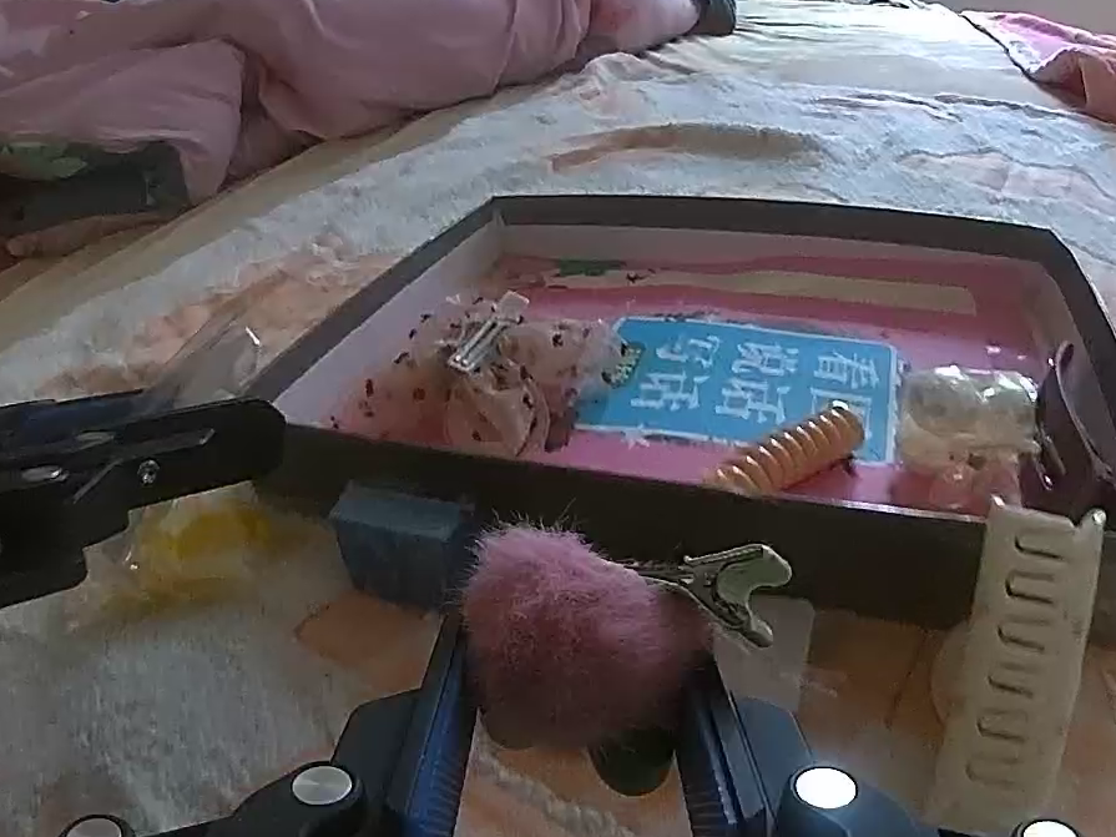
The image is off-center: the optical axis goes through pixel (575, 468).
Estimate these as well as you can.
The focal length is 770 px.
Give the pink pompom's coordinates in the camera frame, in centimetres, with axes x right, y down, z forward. 0.2, 2.7, 10.1
